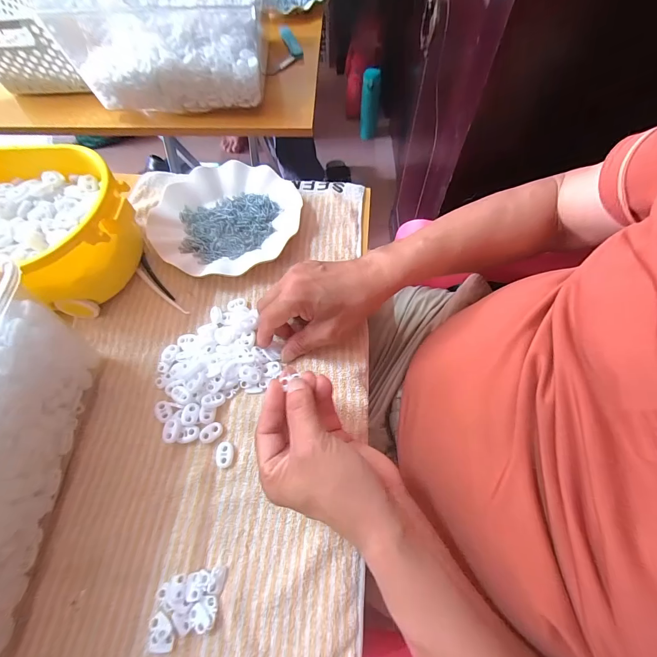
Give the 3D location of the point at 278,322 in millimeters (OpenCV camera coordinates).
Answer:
(-47, -6, 309)

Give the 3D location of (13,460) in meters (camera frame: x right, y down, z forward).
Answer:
(-0.232, 0.097, 0.241)

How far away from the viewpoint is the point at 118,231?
1.100ft

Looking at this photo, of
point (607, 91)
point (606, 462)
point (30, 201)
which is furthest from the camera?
point (607, 91)

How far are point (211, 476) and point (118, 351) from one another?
17.4 centimetres

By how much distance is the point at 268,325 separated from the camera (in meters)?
0.313

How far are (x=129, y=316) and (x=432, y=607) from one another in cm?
38.6

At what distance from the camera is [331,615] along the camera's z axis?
253 millimetres

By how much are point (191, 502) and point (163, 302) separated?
0.216 metres

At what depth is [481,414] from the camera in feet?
0.804

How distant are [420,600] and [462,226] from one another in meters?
0.308

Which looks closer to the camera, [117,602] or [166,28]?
[117,602]

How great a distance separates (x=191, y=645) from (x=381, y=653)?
0.485 feet

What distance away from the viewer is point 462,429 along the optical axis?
0.253 m

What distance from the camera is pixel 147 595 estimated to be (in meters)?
0.262

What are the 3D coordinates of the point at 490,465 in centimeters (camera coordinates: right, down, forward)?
(11.3, 9.6, 22.8)

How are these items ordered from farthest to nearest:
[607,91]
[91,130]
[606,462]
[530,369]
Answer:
[91,130] > [607,91] > [530,369] > [606,462]

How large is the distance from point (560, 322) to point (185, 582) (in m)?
0.349

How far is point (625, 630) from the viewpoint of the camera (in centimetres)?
16.0

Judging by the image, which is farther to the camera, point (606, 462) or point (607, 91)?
point (607, 91)

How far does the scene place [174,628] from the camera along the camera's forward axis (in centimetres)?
25.1

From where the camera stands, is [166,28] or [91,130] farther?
[91,130]

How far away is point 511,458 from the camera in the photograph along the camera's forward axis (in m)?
0.219
